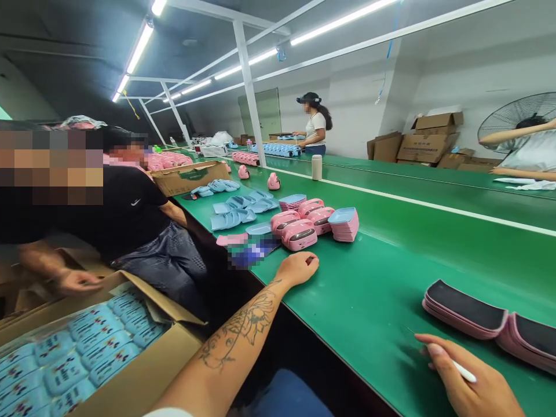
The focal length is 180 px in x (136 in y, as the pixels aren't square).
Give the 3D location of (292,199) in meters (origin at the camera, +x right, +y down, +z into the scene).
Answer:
(0.058, -0.048, 0.715)

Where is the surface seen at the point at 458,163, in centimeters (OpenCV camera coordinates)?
(247.9, -81.0, 235.5)

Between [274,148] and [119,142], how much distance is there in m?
1.256

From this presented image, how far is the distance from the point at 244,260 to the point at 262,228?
17.9 cm

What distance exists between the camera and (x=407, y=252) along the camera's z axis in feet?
1.772

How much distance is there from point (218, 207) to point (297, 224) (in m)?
0.445

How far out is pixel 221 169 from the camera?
1171 millimetres

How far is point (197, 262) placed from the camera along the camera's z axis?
86.1 cm

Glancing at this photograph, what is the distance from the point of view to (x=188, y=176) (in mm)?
1080

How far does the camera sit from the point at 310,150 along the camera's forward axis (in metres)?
2.089

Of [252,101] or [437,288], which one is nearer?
[437,288]

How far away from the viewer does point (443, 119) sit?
2.031 m

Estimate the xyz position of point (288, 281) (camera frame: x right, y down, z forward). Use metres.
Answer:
(0.026, 0.230, 0.434)

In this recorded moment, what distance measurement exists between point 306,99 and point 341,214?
1878 mm

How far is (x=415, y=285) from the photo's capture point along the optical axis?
426mm

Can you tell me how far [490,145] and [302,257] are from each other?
1.591 metres

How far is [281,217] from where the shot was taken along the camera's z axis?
1.958 ft

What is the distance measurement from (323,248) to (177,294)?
2.224ft

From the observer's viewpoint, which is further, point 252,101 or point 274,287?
point 252,101

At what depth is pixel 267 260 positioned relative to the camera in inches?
22.07
